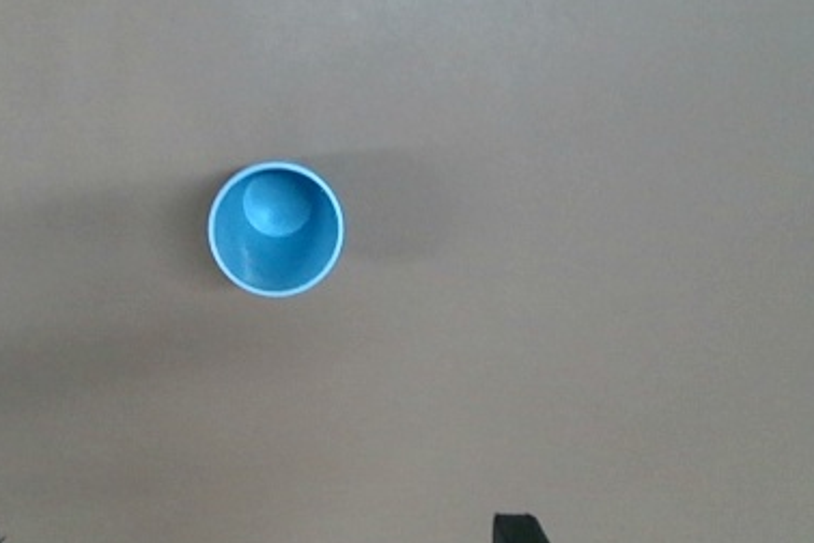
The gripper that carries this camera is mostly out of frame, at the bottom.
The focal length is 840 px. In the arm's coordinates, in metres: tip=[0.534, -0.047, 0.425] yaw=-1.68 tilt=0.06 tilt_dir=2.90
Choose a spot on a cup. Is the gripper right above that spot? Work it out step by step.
Cup: pixel (276, 229)
Spot straight below the gripper: (285, 210)
Gap right in the picture ≈ -0.007 m
Gap up in the picture ≈ -0.013 m
Picture right, in the arm's axes = (cos(yaw), sin(yaw)) = (cos(-1.68), sin(-1.68)) = (-0.109, -0.994)
Picture up, in the arm's axes = (-sin(yaw), cos(yaw)) = (0.994, -0.109)
Move = gap right × picture right + gap up × picture up = -0.007 × (-0.109, -0.994) + (-0.013) × (0.994, -0.109) = (-0.012, 0.008) m
Goal = tip + move = (0.534, -0.047) + (-0.012, 0.008) = (0.522, -0.039) m
Length of the move = √((-0.012)² + 0.008²) = 0.014 m
Lined up (within 0.02 m)? 0.014 < 0.02, so yes
